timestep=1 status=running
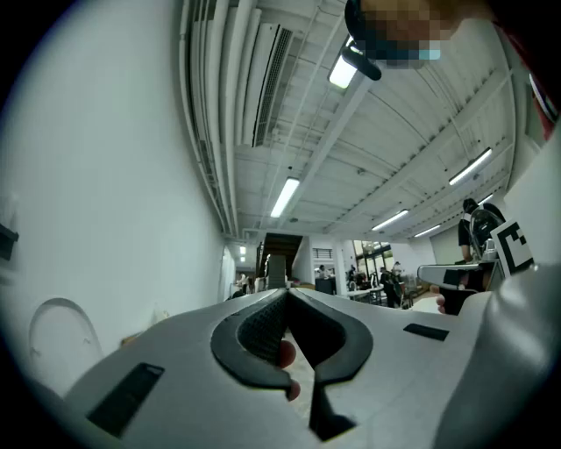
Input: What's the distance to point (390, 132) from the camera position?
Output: 1.25 m
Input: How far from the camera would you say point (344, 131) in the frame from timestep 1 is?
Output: 1.36 m
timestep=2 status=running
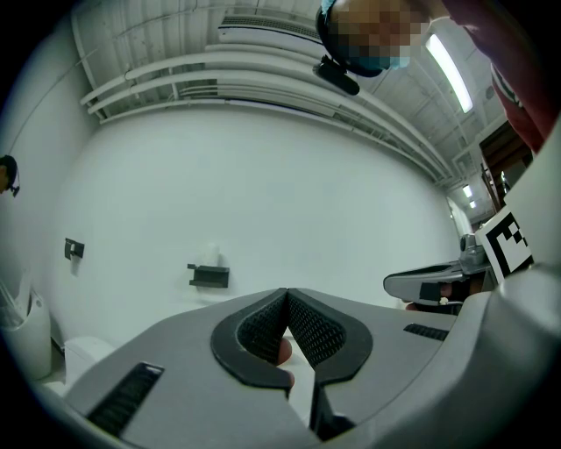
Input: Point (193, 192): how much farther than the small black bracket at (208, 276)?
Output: 0.14 m
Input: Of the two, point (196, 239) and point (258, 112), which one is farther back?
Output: point (258, 112)
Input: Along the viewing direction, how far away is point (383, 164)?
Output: 1.30 m
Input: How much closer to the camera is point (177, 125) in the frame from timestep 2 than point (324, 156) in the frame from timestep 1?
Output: 0.77 m
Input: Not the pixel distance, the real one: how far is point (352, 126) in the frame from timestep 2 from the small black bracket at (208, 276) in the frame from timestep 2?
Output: 1.93 m
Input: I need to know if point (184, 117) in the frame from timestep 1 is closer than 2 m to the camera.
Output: yes
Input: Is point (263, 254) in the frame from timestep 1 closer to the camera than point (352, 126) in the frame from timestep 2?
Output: no
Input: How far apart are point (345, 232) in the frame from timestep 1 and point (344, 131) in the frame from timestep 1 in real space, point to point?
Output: 3.01 m
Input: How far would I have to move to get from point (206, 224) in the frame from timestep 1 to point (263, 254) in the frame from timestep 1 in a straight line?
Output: 1.91 m
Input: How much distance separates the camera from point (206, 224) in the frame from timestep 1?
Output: 2.16 m
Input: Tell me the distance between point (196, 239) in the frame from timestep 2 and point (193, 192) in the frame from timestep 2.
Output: 0.27 m
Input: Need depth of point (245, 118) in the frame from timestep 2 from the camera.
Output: 0.98 m
